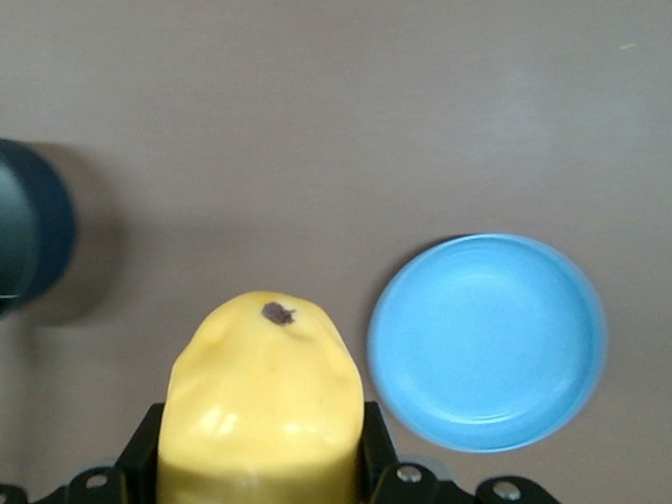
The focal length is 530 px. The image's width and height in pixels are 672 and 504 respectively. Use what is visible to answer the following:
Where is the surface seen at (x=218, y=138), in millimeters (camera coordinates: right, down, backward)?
(-105, -102, -462)

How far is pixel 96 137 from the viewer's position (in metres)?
0.462

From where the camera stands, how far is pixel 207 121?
460 millimetres

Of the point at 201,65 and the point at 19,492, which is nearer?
the point at 19,492

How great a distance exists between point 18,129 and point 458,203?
1.339 ft

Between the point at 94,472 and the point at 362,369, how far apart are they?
39.0 centimetres

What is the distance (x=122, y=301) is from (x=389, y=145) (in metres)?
0.287

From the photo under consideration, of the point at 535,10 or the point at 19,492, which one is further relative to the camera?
the point at 535,10

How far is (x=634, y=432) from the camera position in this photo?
50.1 centimetres

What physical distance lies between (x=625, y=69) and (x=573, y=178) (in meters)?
0.099

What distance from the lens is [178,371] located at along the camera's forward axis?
5.49 inches

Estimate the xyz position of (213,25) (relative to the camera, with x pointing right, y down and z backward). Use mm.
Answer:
(-108, -200, -447)

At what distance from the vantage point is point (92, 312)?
48.6cm

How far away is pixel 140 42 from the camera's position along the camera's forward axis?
449 millimetres

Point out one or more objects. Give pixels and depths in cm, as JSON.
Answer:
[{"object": "potato", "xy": [258, 428], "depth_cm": 12.3}]

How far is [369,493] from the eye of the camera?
0.124 m

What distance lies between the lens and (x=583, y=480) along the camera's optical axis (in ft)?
1.669
